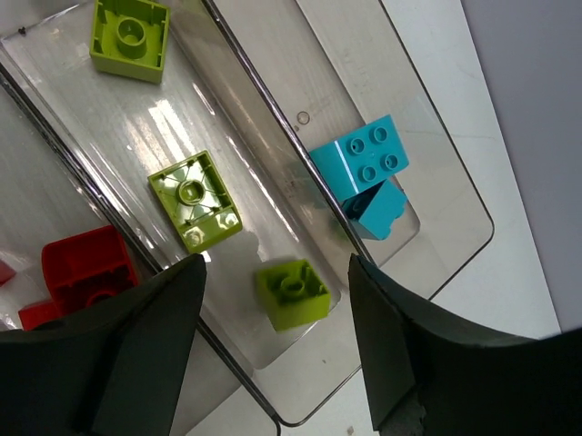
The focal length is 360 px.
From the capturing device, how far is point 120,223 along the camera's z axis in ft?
0.44

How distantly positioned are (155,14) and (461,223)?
20.9cm

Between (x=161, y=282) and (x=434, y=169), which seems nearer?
(x=161, y=282)

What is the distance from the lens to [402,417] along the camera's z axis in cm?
8.1

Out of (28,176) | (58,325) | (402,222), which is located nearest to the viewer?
(58,325)

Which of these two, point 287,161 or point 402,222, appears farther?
point 402,222

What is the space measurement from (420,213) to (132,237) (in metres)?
0.19

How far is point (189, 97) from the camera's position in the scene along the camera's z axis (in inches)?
7.84

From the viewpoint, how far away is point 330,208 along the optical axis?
6.61 inches

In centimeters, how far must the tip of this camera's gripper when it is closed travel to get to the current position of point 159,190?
7.0

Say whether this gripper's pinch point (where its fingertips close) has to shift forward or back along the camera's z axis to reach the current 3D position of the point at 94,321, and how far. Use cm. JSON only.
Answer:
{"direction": "back", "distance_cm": 7.0}

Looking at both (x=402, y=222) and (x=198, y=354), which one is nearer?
(x=198, y=354)

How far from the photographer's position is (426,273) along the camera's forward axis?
264 mm

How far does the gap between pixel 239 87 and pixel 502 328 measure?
280 millimetres

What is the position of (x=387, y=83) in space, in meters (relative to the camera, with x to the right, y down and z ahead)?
(0.055, -0.080, 0.201)

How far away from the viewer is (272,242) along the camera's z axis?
0.722 ft

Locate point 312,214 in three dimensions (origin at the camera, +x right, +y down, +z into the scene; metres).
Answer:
(0.013, -0.005, 0.223)

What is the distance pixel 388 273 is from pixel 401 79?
12.9 centimetres

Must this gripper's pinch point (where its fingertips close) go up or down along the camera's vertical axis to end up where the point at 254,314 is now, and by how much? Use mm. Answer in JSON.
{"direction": "down", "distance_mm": 39}

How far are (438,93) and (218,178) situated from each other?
7.24 inches

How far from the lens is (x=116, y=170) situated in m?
0.19

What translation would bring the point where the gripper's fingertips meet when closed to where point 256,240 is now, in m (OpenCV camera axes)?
(-0.014, -0.006, 0.067)

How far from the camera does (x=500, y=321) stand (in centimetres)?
29.4

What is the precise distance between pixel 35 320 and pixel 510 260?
0.33m

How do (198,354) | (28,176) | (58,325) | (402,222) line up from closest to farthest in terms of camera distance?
(58,325)
(28,176)
(198,354)
(402,222)

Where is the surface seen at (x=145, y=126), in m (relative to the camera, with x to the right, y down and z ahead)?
(-0.079, -0.052, 0.191)

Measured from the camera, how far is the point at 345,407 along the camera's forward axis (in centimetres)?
24.4
